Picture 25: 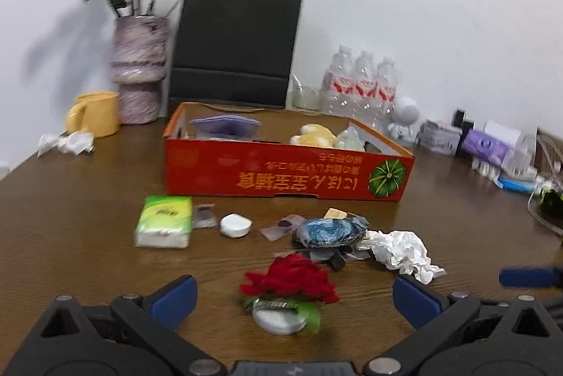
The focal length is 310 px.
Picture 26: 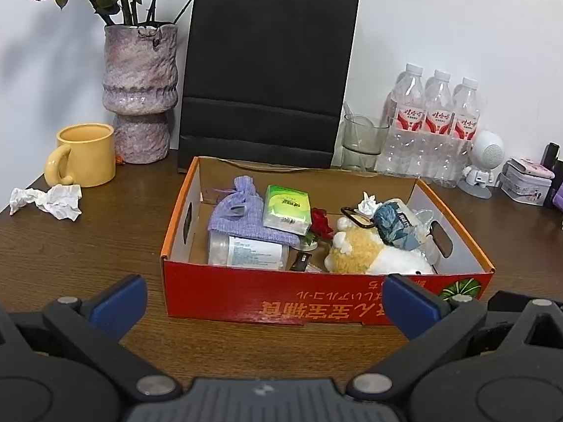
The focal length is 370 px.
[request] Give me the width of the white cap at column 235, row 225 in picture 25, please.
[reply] about 2.9 centimetres
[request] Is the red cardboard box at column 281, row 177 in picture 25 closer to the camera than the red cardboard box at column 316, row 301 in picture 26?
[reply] no
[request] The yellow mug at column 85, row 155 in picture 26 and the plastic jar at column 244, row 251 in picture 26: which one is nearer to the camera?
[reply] the plastic jar
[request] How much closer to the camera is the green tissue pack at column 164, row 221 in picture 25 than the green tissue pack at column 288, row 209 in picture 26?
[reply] 14.1 centimetres
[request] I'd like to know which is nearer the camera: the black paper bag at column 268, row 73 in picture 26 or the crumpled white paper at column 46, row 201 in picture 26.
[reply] the crumpled white paper
